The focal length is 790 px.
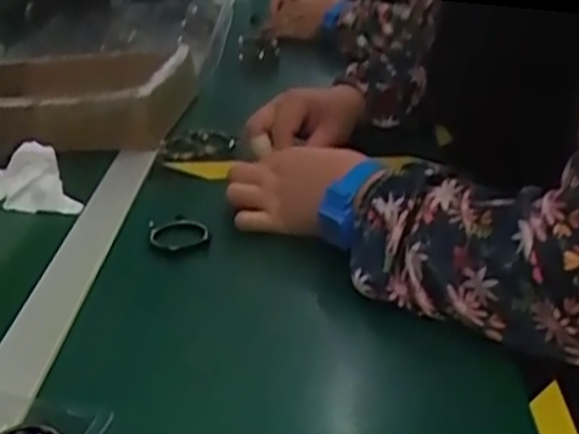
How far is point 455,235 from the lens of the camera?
1.624 feet

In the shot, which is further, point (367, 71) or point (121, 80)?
point (121, 80)

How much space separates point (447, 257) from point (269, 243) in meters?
0.17

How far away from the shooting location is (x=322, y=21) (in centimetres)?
103.4

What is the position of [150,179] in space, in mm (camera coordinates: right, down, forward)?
(-132, -36, 748)

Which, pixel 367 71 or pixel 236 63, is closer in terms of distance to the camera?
pixel 367 71

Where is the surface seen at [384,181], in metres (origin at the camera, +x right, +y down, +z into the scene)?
(0.065, -0.024, 0.542)

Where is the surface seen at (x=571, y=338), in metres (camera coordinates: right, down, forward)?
(0.158, 0.068, 0.445)

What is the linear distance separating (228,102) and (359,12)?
8.81 inches

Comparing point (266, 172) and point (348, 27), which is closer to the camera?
point (266, 172)

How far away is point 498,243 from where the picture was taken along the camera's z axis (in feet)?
1.54

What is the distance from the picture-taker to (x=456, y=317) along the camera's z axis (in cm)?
49.6

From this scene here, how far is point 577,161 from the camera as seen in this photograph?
0.45m

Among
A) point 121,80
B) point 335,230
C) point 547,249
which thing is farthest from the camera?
point 121,80

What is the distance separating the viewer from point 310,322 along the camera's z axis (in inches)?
22.43

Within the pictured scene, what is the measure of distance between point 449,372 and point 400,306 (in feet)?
0.22

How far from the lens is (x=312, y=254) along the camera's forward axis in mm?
596

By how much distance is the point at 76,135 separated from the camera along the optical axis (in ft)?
2.68

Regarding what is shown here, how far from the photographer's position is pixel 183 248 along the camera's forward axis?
1.979 ft

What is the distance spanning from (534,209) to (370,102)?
29.7cm

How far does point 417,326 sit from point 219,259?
163mm

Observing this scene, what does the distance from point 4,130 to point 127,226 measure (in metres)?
0.22

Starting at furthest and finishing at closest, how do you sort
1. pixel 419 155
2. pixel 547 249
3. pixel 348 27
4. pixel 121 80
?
pixel 348 27 > pixel 121 80 > pixel 419 155 > pixel 547 249
